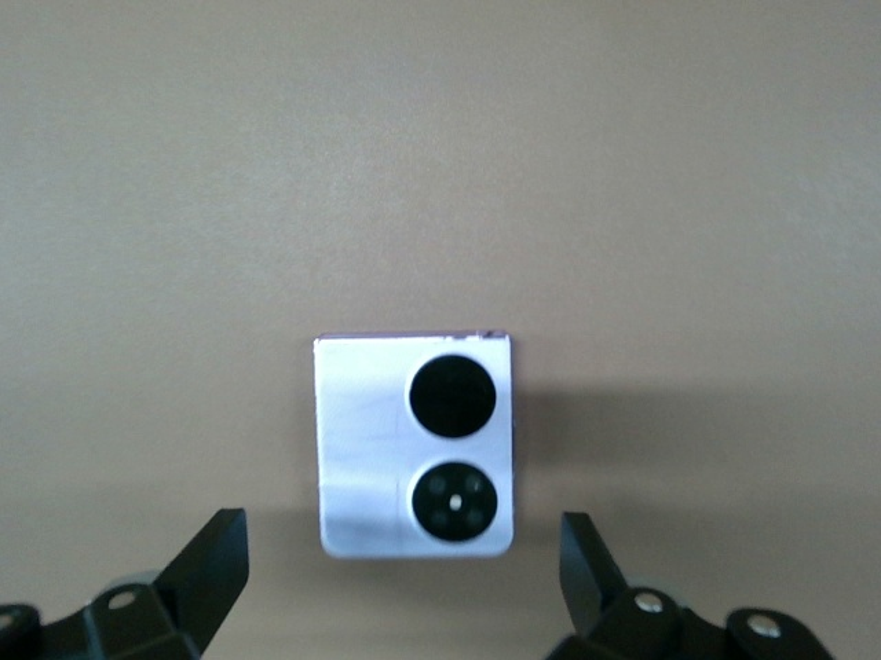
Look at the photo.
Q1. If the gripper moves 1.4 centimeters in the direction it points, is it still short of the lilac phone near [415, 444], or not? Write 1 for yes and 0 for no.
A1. 1

